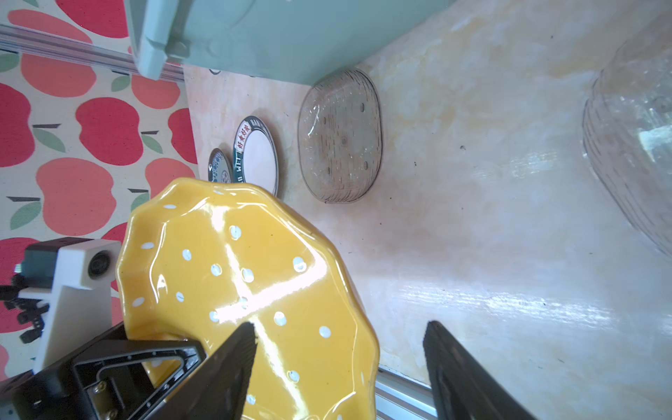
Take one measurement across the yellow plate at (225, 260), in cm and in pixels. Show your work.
Real span ≈ 18.1 cm
Edges: (130, 218), (374, 387)
Apparent span = √((374 - 130)² + (387 - 218)²) = 297 px
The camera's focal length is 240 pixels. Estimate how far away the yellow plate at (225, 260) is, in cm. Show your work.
Distance = focal length · real span / apparent span = 240 · 18.1 / 297 = 14.6 cm
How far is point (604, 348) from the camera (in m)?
0.16
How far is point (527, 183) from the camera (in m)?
0.18
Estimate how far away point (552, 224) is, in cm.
16.9
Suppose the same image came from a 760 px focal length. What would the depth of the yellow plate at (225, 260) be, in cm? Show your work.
Distance = focal length · real span / apparent span = 760 · 18.1 / 297 = 46.3 cm
